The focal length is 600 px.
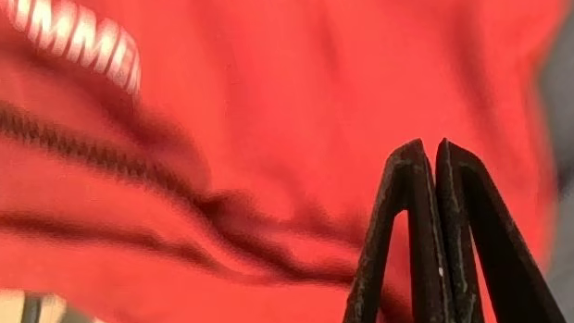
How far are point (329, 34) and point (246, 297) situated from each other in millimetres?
94

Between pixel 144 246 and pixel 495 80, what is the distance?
136 mm

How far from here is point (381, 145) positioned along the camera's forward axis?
0.155 metres

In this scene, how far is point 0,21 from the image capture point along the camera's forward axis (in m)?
0.201

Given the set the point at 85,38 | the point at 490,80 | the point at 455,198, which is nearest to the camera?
the point at 455,198

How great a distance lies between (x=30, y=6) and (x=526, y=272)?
0.170 metres

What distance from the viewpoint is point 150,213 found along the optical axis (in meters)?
0.189

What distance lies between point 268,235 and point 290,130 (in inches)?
1.35

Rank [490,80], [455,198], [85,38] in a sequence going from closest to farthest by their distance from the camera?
1. [455,198]
2. [490,80]
3. [85,38]

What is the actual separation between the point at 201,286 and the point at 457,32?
5.01 inches

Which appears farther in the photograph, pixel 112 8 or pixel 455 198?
pixel 112 8

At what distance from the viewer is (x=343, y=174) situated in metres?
0.163

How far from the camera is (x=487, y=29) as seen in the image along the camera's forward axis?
0.448 ft

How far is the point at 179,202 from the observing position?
18.1 cm

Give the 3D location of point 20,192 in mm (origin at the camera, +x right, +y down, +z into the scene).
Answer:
(-93, 11, 225)

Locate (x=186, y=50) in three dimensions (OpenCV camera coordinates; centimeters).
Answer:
(-2.6, -3.0, 16.3)

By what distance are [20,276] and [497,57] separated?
203 millimetres

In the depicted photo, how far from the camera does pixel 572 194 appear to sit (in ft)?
0.518

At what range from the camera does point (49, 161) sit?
0.662ft

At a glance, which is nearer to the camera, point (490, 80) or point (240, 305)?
point (490, 80)

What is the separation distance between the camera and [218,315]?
0.217 m

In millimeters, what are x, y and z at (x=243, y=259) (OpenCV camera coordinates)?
(-13, 29, 182)
